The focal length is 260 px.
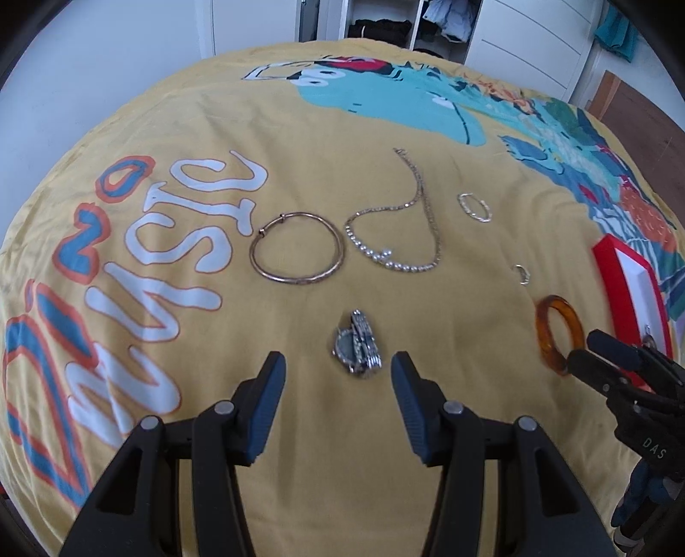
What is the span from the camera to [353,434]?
0.126 metres

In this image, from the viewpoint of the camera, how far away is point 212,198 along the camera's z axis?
0.654ft

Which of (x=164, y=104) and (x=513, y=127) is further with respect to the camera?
(x=513, y=127)

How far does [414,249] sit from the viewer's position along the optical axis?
19.6 cm

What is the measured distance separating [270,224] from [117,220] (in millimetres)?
157

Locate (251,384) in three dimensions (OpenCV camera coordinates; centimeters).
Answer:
(-3.3, 3.6, 8.9)

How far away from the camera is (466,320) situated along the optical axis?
0.169 metres

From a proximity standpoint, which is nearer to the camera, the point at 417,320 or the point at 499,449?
the point at 499,449

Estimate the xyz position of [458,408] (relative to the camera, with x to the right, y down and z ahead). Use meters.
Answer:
(0.039, 0.039, 0.073)

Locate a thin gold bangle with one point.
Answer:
(253, 255)

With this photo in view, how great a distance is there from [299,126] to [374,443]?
323 millimetres

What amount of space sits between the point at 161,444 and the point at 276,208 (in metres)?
0.188

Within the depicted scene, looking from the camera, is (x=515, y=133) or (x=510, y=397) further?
(x=515, y=133)

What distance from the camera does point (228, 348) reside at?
0.141 meters

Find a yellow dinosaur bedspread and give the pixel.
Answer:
[180,129]

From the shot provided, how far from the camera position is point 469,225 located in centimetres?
21.6

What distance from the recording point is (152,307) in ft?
0.466

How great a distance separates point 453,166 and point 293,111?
219 mm

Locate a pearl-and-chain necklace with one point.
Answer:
(398, 266)

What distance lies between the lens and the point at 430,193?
230 mm
